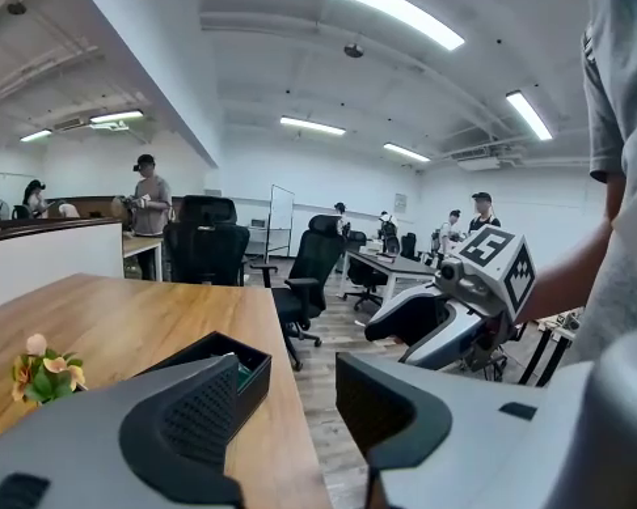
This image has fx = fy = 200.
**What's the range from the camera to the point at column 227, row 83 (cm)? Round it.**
267 cm

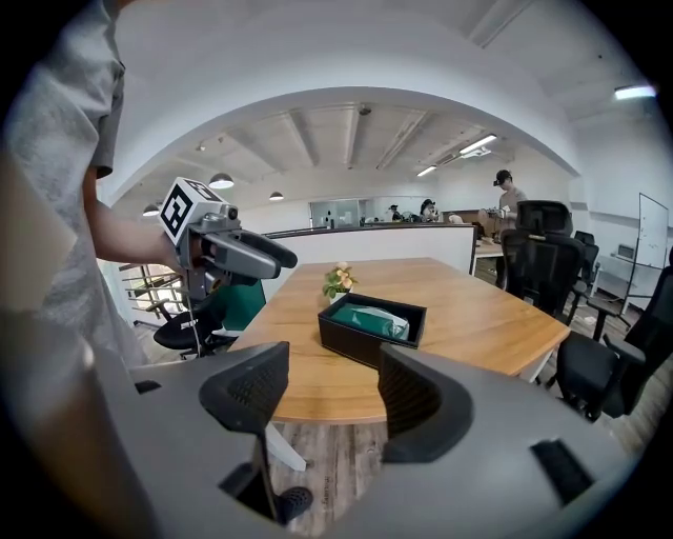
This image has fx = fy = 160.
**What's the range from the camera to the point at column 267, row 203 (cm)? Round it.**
566 cm

